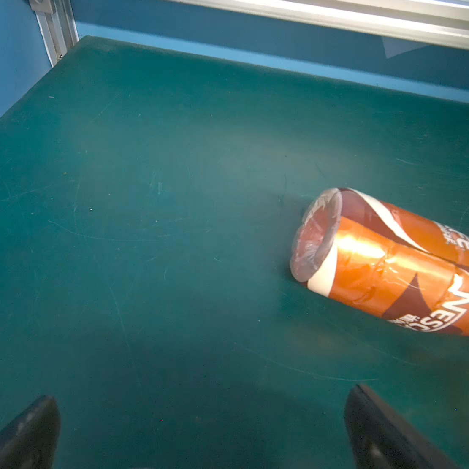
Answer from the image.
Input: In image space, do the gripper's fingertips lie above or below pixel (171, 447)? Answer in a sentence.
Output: The gripper's fingertips appear above pixel (171, 447) in the image.
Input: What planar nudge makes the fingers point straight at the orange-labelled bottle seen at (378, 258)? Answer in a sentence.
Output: Before approaching the orange-labelled bottle, the arm must first move 9 centimetres to the right and 2 centimetres up.
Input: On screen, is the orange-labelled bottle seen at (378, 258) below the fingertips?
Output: No.
